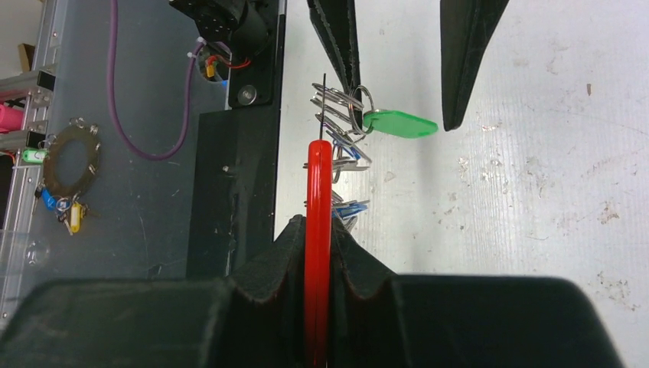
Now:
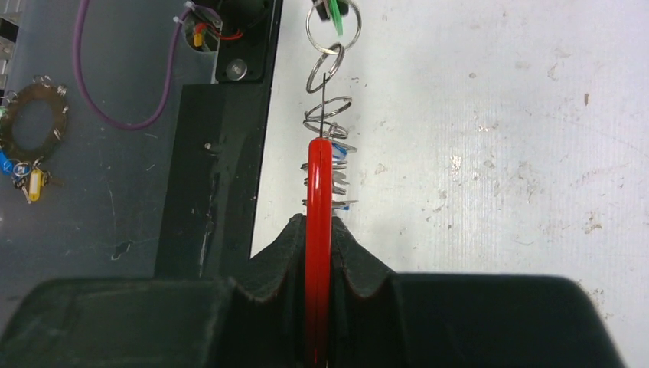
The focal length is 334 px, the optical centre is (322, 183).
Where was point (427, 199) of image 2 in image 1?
[438, 202]
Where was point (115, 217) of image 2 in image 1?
[146, 242]
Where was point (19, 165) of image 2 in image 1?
[61, 201]
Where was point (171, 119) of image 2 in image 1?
[191, 147]
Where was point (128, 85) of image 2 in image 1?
[151, 119]
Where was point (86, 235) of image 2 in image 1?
[121, 261]
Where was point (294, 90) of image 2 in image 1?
[301, 108]
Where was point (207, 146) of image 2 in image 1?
[224, 168]
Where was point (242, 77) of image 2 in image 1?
[252, 102]
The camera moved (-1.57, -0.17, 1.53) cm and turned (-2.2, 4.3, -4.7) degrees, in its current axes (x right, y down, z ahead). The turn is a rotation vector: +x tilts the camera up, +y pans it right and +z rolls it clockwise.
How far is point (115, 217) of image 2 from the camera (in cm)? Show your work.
Match in image 1: (146, 242)
Lens distortion: small
Without the rotation = (146, 242) rotated by (2.2, -4.3, 4.7) degrees = (110, 215)
Parallax in x = 110 - 115 = -5 px, too small to triangulate
Estimated depth ~ 46.4 cm
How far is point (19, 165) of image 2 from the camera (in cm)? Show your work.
Match in image 1: (61, 201)
Lens distortion: small
Without the rotation = (61, 201) rotated by (2.2, -4.3, 4.7) degrees = (18, 165)
Parallax in x = 18 - 19 = -1 px, too small to triangulate
Estimated depth ~ 52.8 cm
